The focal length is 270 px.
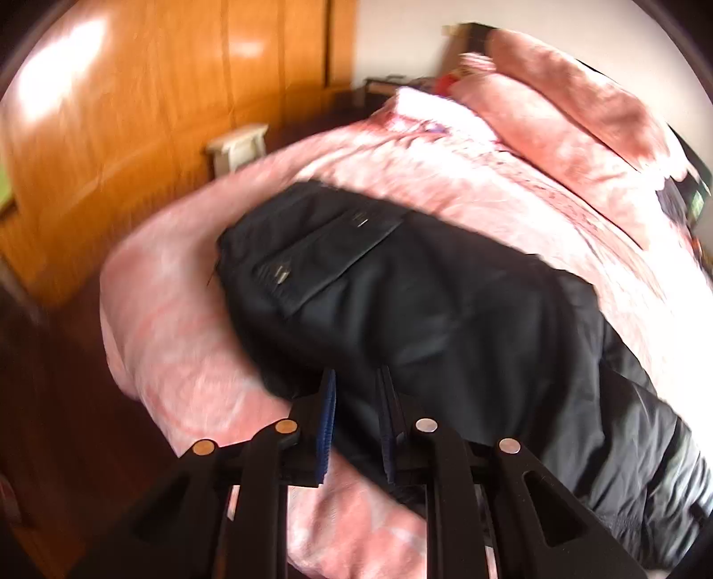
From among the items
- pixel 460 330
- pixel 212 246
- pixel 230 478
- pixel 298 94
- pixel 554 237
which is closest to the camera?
pixel 230 478

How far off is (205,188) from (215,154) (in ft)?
2.87

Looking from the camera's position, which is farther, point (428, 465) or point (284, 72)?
point (284, 72)

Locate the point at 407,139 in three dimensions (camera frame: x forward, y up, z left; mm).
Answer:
(466, 320, -97)

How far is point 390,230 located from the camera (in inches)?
7.95

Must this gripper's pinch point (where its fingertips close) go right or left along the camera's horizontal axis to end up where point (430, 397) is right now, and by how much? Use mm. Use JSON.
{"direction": "right", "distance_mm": 38}

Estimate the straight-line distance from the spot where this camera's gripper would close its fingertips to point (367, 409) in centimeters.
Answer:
2.7

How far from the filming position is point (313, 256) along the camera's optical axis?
0.19 m

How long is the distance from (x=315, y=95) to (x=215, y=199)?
1530mm

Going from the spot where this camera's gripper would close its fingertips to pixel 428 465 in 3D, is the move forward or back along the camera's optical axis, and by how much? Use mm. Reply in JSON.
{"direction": "back", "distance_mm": 68}

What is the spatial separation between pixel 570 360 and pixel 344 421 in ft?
0.49

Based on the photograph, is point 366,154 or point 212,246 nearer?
point 212,246

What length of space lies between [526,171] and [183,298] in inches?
24.20

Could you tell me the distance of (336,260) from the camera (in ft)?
0.62

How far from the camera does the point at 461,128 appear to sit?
1.631 ft

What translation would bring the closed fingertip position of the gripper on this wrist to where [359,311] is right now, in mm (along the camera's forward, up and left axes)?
(37, 30, -1)

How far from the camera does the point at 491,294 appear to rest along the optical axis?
6.55 inches

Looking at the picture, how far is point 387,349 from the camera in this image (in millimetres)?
152

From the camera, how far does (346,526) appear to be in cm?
12.1

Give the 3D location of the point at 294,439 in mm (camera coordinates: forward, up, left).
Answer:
(71, -40, 18)

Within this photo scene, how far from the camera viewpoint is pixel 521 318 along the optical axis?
0.507 ft

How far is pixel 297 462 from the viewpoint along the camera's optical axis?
66mm

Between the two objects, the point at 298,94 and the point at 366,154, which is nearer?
the point at 366,154

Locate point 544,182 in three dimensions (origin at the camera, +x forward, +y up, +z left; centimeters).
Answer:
(43.2, 24.7, -38.4)

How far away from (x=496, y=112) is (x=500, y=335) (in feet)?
1.89

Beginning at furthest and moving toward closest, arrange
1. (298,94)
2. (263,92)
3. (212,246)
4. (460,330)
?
(298,94)
(263,92)
(212,246)
(460,330)

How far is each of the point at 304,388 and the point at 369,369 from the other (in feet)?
0.14
